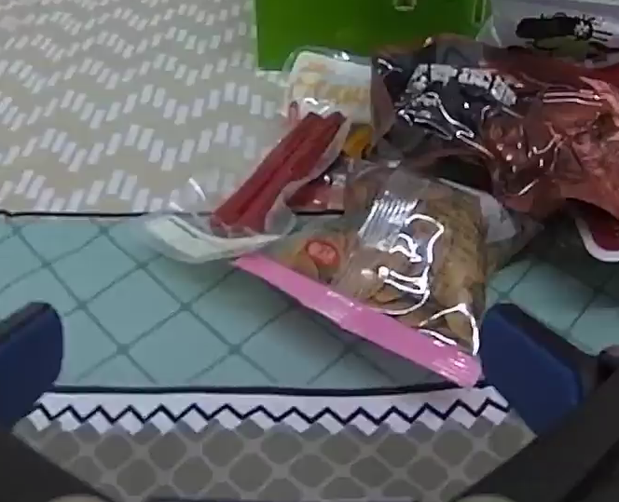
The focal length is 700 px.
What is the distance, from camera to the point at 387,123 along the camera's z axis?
0.232m

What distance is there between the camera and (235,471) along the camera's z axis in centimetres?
18.5

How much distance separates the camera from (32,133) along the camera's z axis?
30.6 centimetres

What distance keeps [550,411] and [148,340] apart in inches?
5.63

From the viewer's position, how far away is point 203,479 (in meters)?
0.183

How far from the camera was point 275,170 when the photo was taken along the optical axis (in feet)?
0.843

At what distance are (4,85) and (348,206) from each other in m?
0.220

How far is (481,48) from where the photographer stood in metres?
0.279

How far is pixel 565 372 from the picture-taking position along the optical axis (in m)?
0.108

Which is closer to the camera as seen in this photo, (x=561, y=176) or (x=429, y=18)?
(x=561, y=176)

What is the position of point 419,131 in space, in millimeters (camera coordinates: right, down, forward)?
(37, -40, 230)

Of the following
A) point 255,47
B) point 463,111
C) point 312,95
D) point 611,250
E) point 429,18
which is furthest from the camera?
point 255,47

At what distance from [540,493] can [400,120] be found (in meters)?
0.178

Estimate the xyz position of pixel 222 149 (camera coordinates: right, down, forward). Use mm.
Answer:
(-37, -43, 296)

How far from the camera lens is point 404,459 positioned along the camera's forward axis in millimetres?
190

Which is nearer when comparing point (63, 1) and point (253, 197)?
point (253, 197)

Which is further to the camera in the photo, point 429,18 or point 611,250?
point 429,18

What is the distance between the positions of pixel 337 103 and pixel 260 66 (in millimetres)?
78

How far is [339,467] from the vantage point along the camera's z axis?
187 millimetres

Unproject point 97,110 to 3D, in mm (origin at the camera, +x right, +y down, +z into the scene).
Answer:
(-103, -66, 320)

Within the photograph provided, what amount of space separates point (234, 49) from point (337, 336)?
0.656ft

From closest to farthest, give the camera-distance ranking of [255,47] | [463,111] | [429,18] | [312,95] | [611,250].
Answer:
[611,250] → [463,111] → [312,95] → [429,18] → [255,47]

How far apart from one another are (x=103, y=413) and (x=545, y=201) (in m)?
0.158
